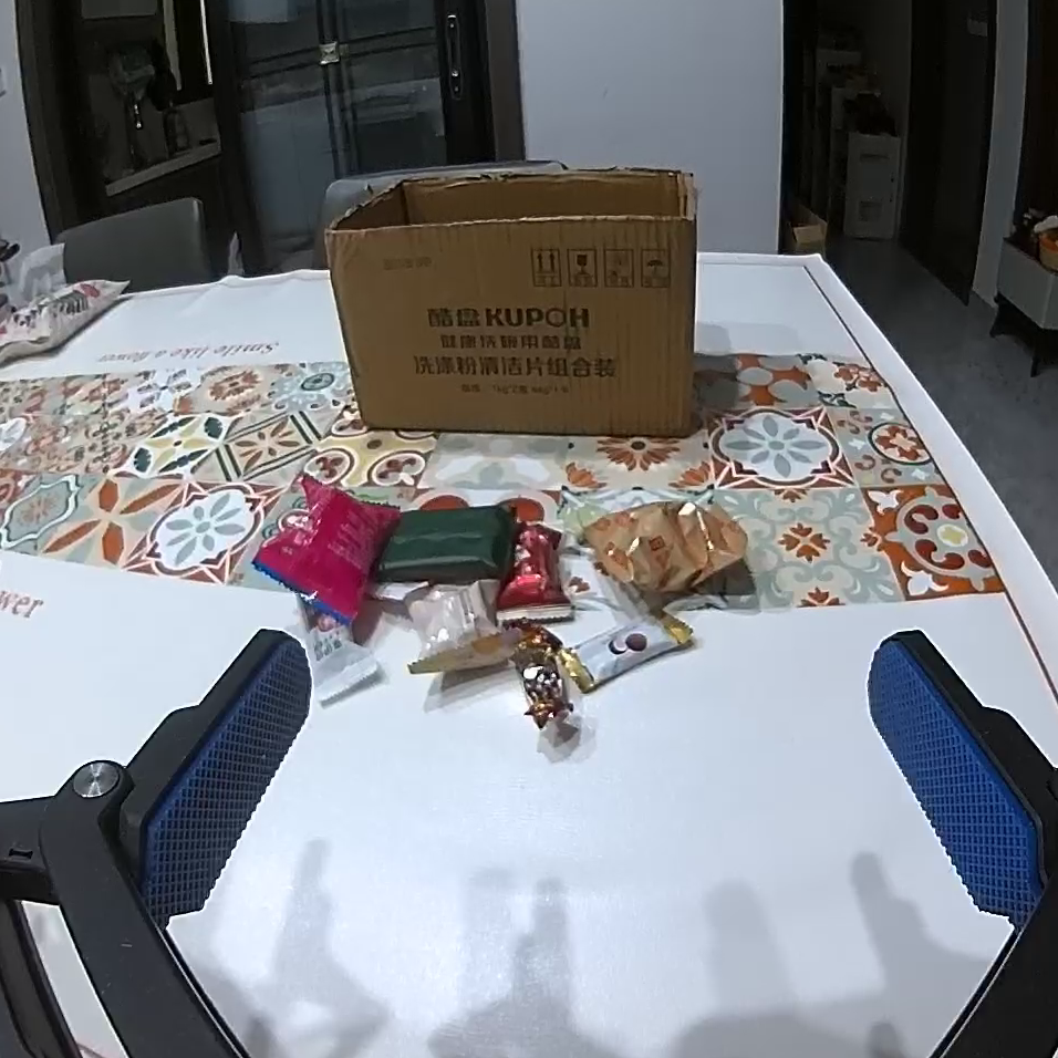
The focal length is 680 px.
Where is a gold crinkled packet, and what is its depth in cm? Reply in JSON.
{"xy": [670, 542], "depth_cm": 31.3}
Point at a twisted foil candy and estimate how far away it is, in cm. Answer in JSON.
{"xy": [547, 683], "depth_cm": 26.6}
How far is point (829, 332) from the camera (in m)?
0.596
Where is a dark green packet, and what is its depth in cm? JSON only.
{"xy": [447, 542], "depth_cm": 33.5}
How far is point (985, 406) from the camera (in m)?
1.875
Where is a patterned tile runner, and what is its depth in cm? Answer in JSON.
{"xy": [193, 444], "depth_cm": 47.8}
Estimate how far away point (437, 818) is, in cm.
23.0
